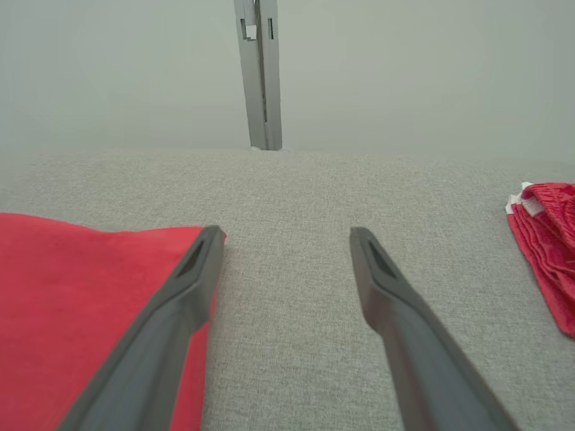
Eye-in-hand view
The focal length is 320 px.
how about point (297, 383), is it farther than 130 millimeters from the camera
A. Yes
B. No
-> A
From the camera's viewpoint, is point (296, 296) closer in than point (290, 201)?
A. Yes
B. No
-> A
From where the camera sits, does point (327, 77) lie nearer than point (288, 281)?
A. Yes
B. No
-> B
